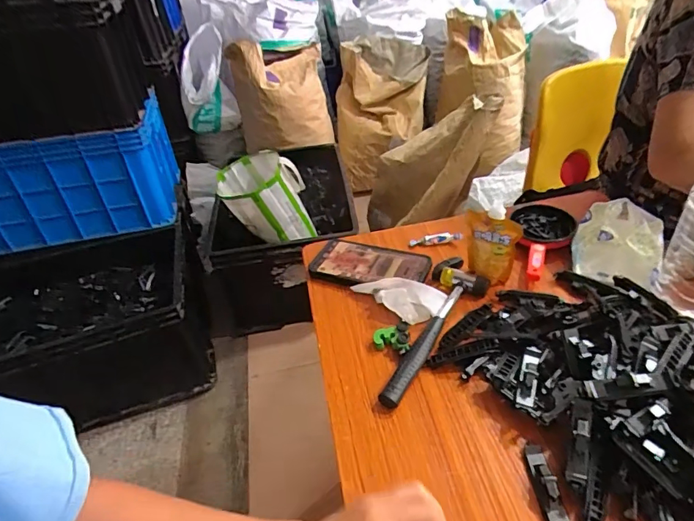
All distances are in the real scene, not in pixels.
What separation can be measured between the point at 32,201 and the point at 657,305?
155.5 centimetres

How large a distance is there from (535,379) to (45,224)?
1.491 meters

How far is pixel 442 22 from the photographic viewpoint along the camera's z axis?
6.996 feet

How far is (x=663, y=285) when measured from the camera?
0.534 meters

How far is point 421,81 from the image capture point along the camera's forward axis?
196.9 cm

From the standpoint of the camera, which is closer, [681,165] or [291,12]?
[681,165]

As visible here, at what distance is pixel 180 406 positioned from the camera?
1.328 meters

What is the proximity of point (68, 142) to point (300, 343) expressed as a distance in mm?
854

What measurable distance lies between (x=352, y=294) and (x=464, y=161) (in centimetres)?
79.0

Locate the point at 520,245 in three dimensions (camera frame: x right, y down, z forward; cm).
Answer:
(24.3, -2.1, 63.2)

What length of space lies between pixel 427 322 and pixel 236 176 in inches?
37.03

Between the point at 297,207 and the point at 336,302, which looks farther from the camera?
the point at 297,207

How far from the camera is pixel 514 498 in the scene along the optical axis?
0.387 meters

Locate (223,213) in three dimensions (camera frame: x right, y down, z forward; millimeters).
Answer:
(-352, -134, 1364)

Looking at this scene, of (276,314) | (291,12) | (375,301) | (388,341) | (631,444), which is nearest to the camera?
(631,444)

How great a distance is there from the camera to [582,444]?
0.377m

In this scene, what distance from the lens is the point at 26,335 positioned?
4.311 feet

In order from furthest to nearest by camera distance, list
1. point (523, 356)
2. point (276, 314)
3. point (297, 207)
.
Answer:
point (276, 314) > point (297, 207) > point (523, 356)

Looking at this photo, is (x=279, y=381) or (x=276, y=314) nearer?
(x=279, y=381)

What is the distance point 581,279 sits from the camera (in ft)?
1.901

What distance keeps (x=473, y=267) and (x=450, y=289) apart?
0.046 metres

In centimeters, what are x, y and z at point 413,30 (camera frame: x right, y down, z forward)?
(31.1, -105.5, 213.9)

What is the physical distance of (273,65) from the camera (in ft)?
6.751
